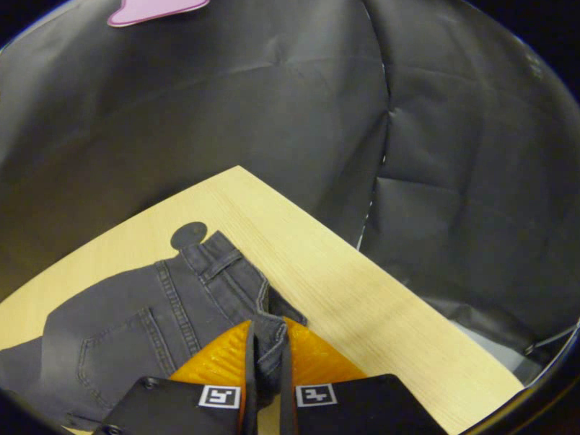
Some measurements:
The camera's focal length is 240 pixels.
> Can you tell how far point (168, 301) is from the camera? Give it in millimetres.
172 millimetres
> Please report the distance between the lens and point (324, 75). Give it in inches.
13.2 inches
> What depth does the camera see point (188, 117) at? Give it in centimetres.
26.8 centimetres
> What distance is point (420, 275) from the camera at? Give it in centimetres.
78.6 centimetres
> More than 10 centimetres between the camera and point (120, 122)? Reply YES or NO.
YES
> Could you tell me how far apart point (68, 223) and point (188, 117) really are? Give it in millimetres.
257 millimetres
